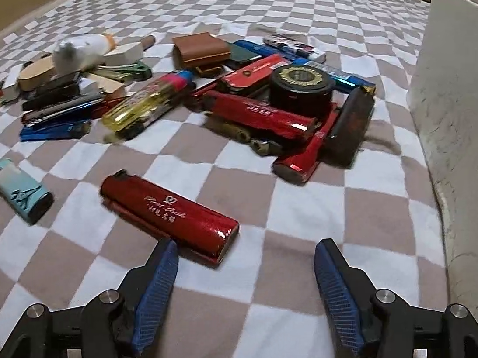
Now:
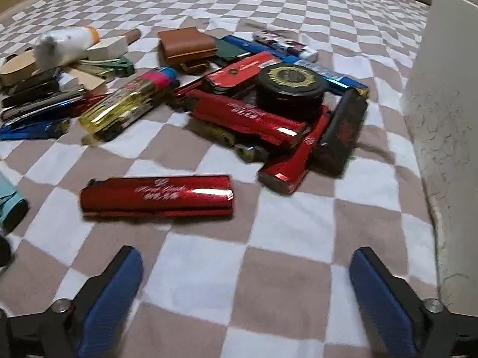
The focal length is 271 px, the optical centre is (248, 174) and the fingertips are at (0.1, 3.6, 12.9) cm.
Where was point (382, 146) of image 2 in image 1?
[389, 139]
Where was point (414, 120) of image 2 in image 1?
[419, 114]
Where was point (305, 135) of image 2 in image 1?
[316, 129]
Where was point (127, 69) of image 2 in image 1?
[144, 73]
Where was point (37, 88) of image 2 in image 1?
[57, 92]
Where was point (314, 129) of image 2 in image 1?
[324, 124]
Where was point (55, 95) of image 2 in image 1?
[75, 98]
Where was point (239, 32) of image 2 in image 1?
[250, 36]
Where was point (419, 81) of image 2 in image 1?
[423, 77]
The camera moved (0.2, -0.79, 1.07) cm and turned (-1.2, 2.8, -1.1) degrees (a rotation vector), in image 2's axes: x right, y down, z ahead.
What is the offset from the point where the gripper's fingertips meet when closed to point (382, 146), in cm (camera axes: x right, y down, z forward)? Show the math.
Same point in image 1: (389, 139)
Lens distortion: too large to triangulate
Depth ≈ 16.6 cm
Right of the camera ≈ 9.0 cm
Down from the camera ≈ -1.9 cm
From the fingertips = (right, down, depth) - fingertips = (9.0, -1.9, 16.6) - (0.1, 3.6, 12.9) = (8.9, -5.5, 3.7) cm
If I closed now, would that point be between the fingertips? no
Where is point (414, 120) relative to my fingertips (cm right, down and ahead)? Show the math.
Same point in image 1: (419, 114)
Lens distortion: too large to triangulate
Depth ≈ 17.8 cm
Right of the camera ≈ 12.9 cm
Down from the camera ≈ -4.2 cm
From the fingertips = (right, down, depth) - fingertips = (12.9, -4.2, 17.8) - (0.1, 3.6, 12.9) = (12.8, -7.8, 4.9) cm
If I closed now, would that point be between the fingertips? no
